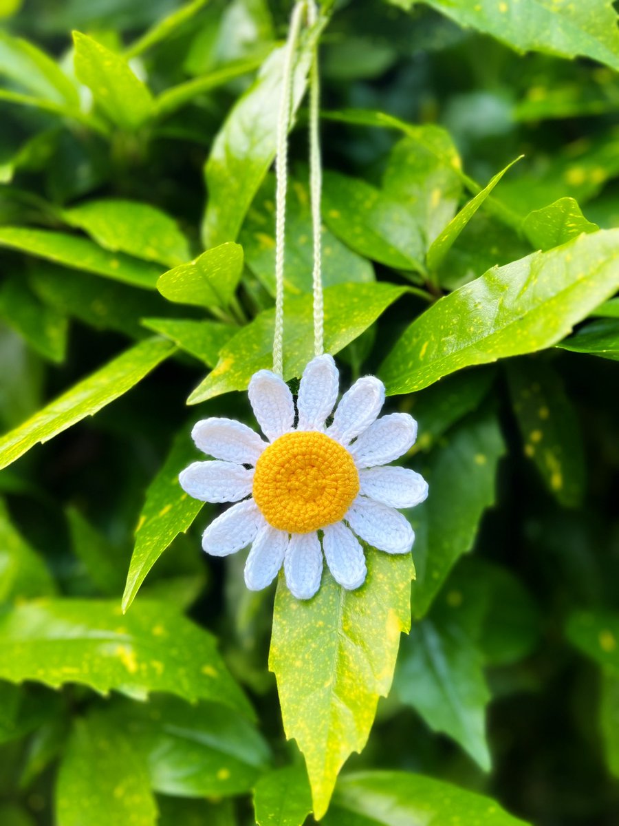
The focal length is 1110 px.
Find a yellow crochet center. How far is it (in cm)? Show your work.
Pixel: (305, 482)
Edges: (258, 506), (351, 457)
Span in the image = √((351 - 258)² + (506 - 457)²) = 105 px
Physical span ≈ 3.8 cm
Distance = focal length × physical span / span in the image = 1110 × 3.8 / 105 = 40.2 cm
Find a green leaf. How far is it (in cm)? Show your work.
Pixel: (338, 662)
Edges: (316, 818), (371, 551)
Span in the image = √((371 - 316)² + (818 - 551)²) = 273 px
Physical span ≈ 9.7 cm
Distance = focal length × physical span / span in the image = 1110 × 9.7 / 273 = 39.4 cm
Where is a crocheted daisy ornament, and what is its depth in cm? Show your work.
Pixel: (308, 479)
Edges: (203, 533), (414, 432)
Span in the image = √((414 - 203)² + (533 - 432)²) = 234 px
Physical span ≈ 8.5 cm
Distance = focal length × physical span / span in the image = 1110 × 8.5 / 234 = 40.3 cm
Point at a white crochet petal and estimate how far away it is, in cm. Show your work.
Pixel: (317, 393)
Edges: (309, 429), (326, 355)
Span in the image = √((326 - 309)² + (429 - 355)²) = 76 px
Physical span ≈ 2.8 cm
Distance = focal length × physical span / span in the image = 1110 × 2.8 / 76 = 40.9 cm
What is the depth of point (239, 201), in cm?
47.5
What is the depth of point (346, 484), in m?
0.404
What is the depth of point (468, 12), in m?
0.477
